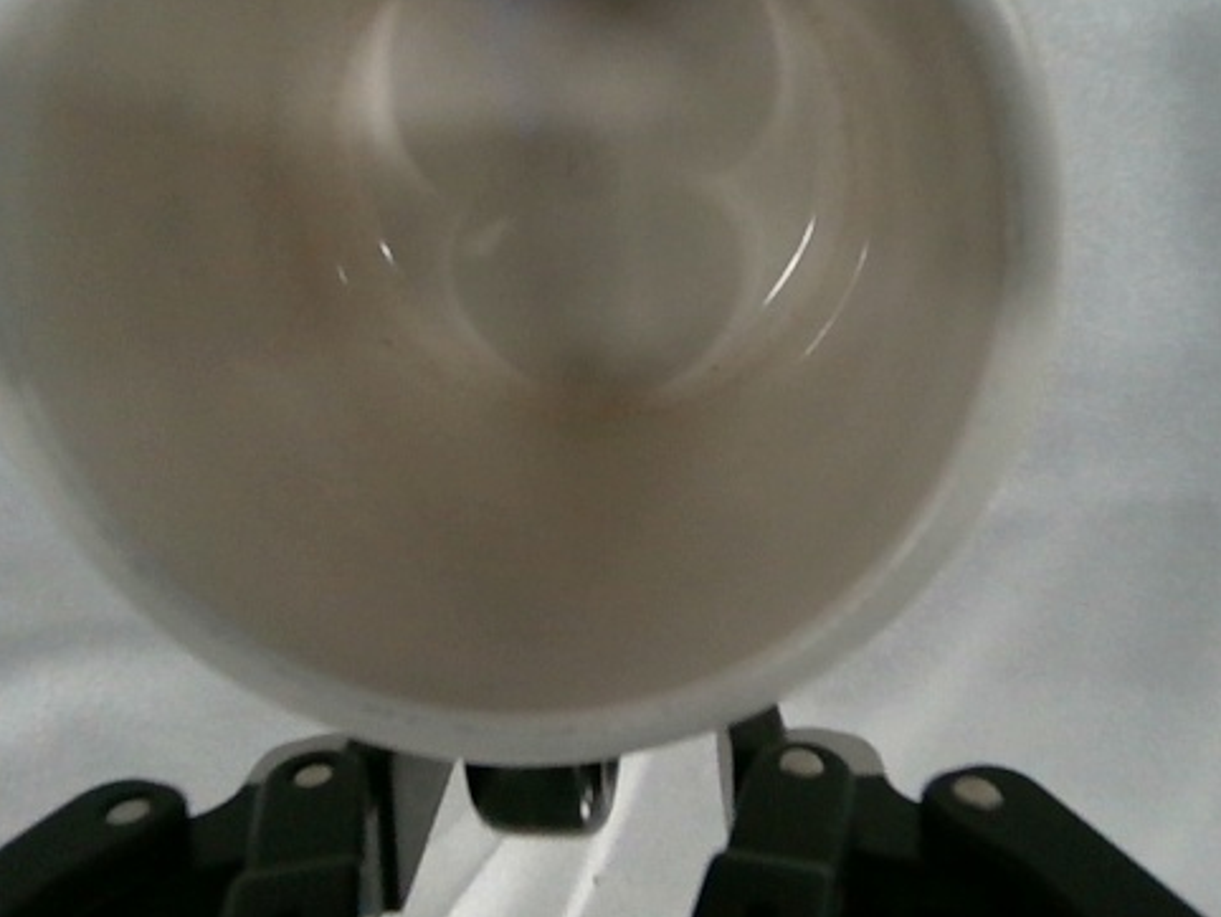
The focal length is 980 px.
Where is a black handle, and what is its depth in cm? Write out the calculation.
Position in the image: (535, 801)
Endpoints: (473, 803), (612, 798)
Apparent span = sqrt((612 - 473)^2 + (803 - 798)^2) = 139 px
Actual span: about 1.9 cm
Distance from the camera = focal length * actual span / apparent span = 980 * 1.9 / 139 = 13.4 cm
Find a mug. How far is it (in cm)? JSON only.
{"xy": [518, 216], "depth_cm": 16.1}
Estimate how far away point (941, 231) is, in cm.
14.9
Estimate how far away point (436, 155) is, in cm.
15.8
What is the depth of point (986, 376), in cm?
16.1
